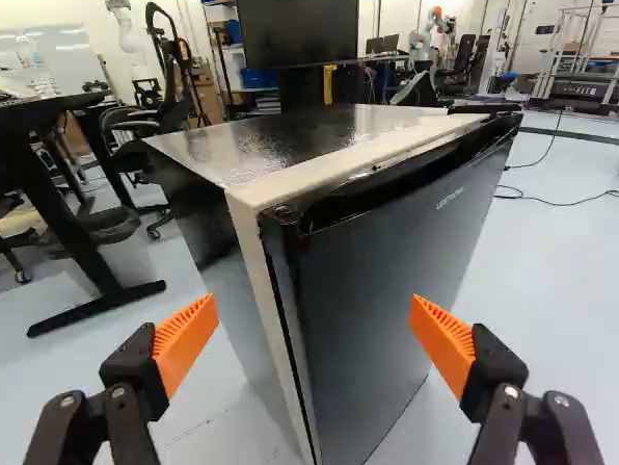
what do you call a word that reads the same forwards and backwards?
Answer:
it's called a palindrome.
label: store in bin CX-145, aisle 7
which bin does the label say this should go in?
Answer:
it should go in bin CX-145.
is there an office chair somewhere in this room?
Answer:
yes, there's a black office chair over on the left.
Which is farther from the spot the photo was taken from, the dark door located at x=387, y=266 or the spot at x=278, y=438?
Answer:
The spot at x=278, y=438.
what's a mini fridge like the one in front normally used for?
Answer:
it's used for keeping food and drinks cold.
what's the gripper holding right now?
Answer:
nothing, it's empty
